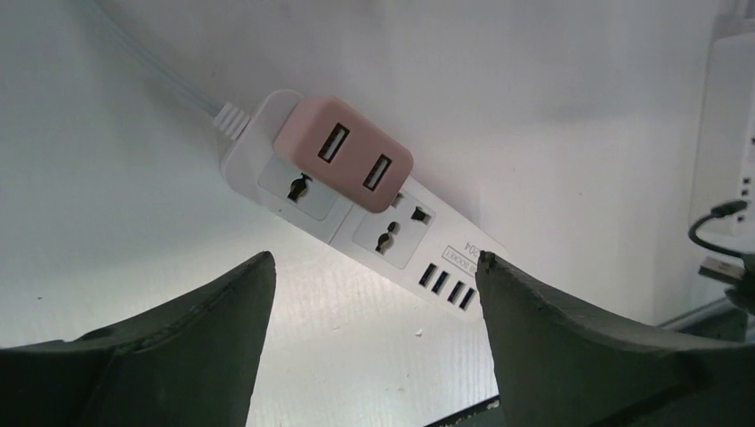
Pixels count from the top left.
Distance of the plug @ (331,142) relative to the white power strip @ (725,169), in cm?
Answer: about 34.8 centimeters
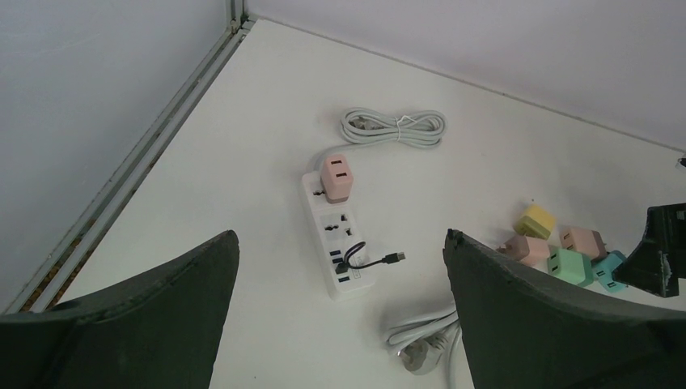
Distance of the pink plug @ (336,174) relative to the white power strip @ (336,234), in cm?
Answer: about 6.9 centimeters
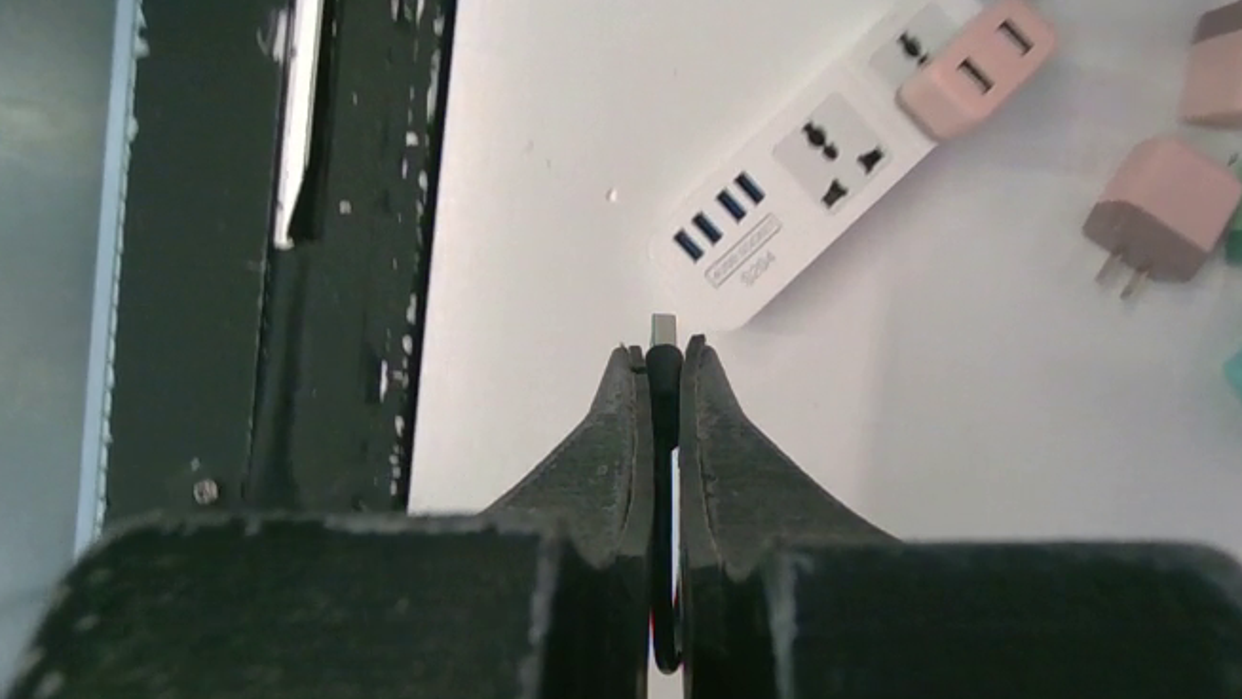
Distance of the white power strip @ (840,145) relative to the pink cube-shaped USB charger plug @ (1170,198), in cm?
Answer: about 13.2 centimeters
